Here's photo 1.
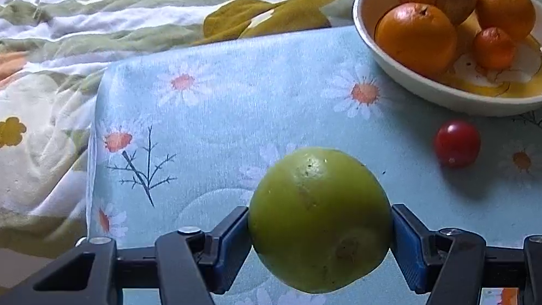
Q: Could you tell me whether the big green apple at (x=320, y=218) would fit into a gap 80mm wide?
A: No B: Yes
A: B: Yes
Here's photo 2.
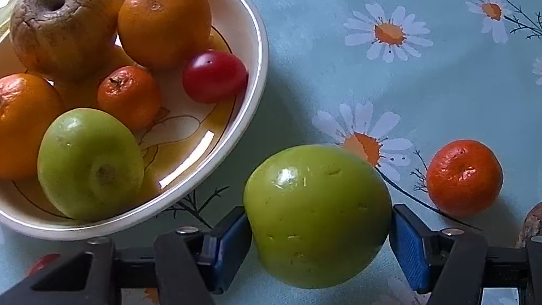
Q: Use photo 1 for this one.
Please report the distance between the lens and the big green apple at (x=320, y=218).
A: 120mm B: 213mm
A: A: 120mm
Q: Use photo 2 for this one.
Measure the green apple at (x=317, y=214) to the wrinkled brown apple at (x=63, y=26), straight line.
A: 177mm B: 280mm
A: A: 177mm
